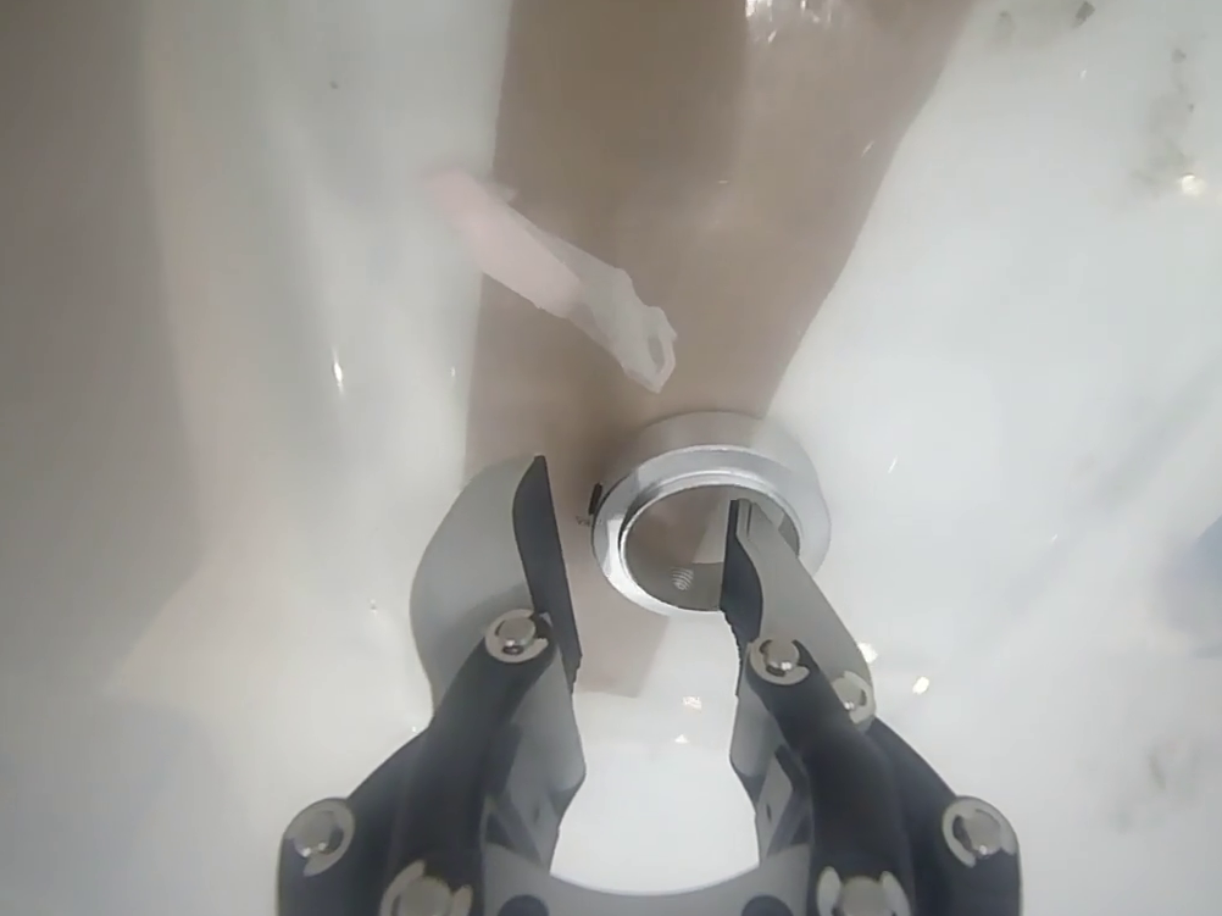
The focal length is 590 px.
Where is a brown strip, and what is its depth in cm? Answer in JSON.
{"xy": [723, 61], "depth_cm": 8.2}
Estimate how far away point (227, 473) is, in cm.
13.3
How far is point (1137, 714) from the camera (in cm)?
18.0
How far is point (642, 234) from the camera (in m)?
0.098
